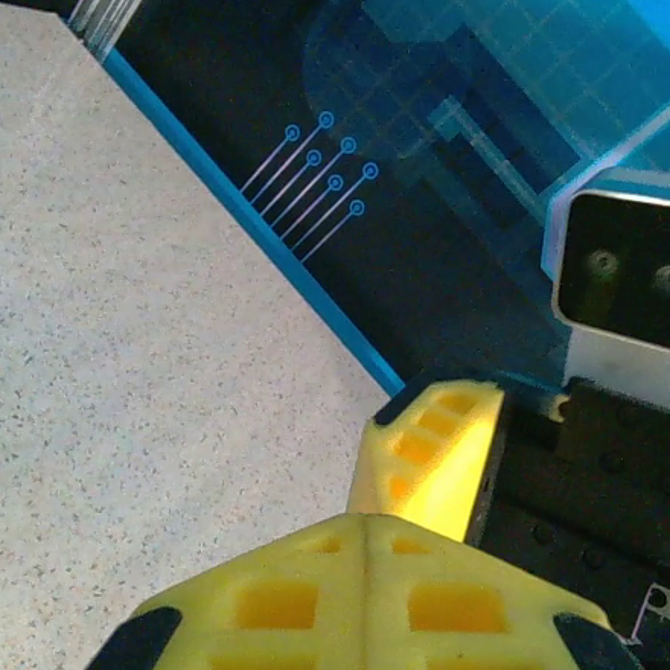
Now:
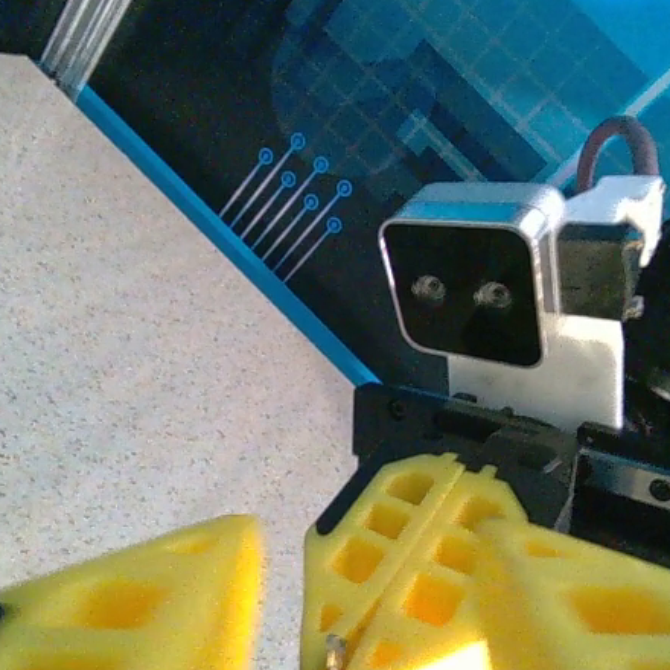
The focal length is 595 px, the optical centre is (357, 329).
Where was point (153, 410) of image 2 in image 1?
[168, 381]
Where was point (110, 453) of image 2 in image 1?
[123, 421]
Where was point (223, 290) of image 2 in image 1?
[241, 265]
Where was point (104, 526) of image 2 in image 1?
[115, 495]
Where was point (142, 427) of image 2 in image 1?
[156, 397]
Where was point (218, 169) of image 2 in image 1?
[243, 143]
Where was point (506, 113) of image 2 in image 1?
[542, 105]
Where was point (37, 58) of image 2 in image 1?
[66, 16]
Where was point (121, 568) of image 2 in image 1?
on the gripper
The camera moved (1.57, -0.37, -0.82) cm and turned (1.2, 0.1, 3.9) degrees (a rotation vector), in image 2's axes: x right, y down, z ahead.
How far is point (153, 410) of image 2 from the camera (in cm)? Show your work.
Match in image 1: (168, 381)
Lens distortion: small
Without the rotation = (168, 381) rotated by (-1.2, -0.1, -3.9) degrees = (171, 406)
Disparity in x = 171 - 153 = 18 px
Pixels from centre = 171 - 357 = -186 px
Depth = (focal length * move right - pixels from centre * move ahead) / disparity = (595 * 1.57 - (-186) * (-0.82)) / 18 = (934.15 - 152.52) / 18 = 781.63 / 18 = 43.4 cm
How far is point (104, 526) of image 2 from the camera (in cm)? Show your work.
Match in image 1: (115, 495)
Lens distortion: small
Without the rotation = (115, 495) rotated by (-1.2, -0.1, -3.9) degrees = (125, 525)
Disparity in x = 125 - 104 = 21 px
Pixels from centre = 125 - 357 = -232 px
Depth = (focal length * move right - pixels from centre * move ahead) / disparity = (595 * 1.57 - (-232) * (-0.82)) / 21 = (934.15 - 190.24) / 21 = 743.91 / 21 = 35.4 cm
